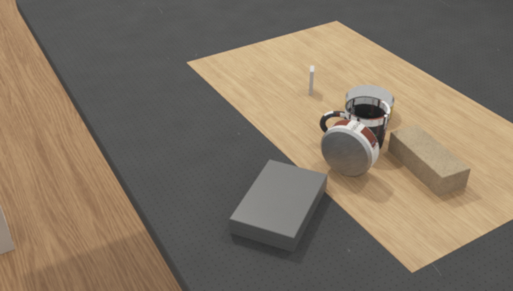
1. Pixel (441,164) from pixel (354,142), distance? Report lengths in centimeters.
13.5
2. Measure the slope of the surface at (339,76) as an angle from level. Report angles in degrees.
0
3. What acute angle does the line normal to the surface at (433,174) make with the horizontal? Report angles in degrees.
1
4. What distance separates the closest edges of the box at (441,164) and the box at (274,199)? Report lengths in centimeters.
13.8
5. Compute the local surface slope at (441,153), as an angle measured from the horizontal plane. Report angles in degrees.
0
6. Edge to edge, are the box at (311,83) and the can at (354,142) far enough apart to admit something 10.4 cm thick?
Yep
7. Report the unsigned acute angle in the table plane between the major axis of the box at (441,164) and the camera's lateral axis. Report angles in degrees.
65
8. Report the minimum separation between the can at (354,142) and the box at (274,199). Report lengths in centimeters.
3.8
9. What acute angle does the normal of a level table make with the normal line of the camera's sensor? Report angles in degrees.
54
